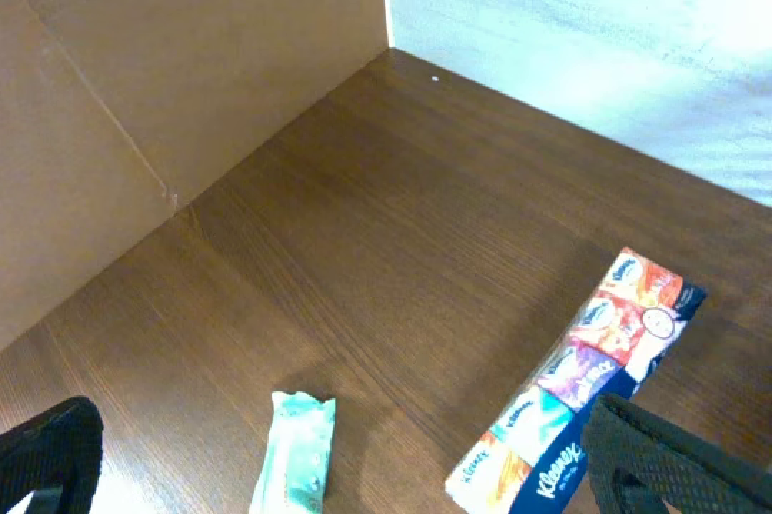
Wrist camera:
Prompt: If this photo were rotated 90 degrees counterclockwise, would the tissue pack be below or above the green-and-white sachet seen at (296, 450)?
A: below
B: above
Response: B

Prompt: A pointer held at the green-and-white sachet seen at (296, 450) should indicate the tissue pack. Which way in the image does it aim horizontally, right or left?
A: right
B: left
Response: A

